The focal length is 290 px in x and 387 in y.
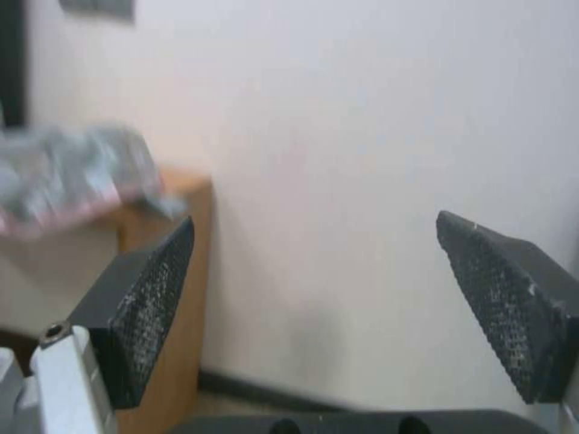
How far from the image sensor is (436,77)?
58.4cm

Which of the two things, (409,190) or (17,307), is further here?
(409,190)

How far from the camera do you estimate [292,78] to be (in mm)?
629

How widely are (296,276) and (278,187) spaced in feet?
0.57

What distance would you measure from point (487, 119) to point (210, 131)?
59.6 centimetres

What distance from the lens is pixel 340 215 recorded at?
67.2 centimetres

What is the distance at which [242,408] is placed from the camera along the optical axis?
0.76 m

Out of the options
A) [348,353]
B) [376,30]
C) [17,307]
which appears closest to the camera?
[17,307]

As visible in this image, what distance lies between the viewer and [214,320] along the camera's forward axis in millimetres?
764

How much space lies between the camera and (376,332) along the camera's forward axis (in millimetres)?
719

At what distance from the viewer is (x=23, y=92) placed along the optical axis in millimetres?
696

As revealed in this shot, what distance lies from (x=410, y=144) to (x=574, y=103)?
1.042 ft

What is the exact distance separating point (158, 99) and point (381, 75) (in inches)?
19.67

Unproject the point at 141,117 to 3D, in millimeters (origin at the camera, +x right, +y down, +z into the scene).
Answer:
(-348, -174, 688)

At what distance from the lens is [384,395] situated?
74.9cm

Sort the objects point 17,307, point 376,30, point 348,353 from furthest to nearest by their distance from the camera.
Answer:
1. point 348,353
2. point 376,30
3. point 17,307

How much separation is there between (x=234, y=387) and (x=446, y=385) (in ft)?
1.79

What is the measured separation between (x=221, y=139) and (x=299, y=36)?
242 millimetres

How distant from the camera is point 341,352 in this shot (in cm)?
74.8

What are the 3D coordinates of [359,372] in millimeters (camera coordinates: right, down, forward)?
(181, 302, 747)

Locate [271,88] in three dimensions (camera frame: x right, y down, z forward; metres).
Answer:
(-0.037, -0.210, 0.640)

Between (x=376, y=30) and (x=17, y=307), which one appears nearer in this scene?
(x=17, y=307)

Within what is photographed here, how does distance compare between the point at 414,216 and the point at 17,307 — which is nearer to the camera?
the point at 17,307
